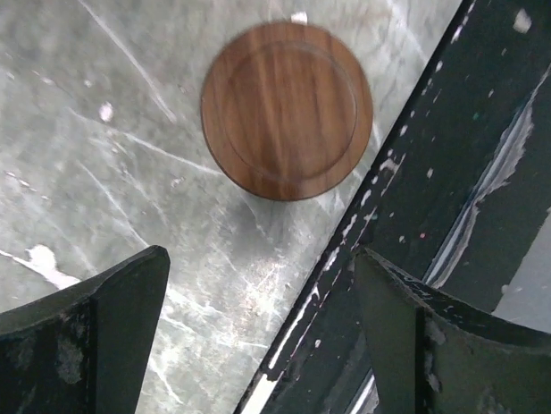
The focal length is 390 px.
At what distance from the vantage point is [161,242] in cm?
20.0

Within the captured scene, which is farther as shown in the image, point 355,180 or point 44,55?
point 355,180

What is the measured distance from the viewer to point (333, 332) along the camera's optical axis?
0.744ft

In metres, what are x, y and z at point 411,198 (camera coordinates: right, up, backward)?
(0.079, 0.005, -0.224)

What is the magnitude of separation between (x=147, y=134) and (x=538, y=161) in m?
0.229

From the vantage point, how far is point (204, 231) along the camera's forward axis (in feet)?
0.669

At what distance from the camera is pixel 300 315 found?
22.2 centimetres

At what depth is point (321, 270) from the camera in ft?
0.723

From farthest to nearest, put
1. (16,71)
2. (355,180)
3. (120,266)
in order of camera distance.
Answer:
(355,180), (16,71), (120,266)

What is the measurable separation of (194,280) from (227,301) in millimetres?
22

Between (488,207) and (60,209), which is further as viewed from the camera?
(488,207)

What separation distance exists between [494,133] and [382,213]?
0.083m

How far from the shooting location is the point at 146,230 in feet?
0.650

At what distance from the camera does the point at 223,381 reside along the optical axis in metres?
0.219

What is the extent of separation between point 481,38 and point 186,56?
166 millimetres

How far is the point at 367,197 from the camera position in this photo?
21.9cm

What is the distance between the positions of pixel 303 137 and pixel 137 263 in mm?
114

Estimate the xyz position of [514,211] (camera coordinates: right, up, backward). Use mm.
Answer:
(147, -3, -236)

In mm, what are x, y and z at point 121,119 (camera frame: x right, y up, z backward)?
(-75, 43, -188)

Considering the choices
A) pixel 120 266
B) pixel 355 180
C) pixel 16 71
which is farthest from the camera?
pixel 355 180

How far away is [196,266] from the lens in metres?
0.206

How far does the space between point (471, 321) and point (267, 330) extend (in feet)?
0.511

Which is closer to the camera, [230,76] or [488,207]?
[230,76]
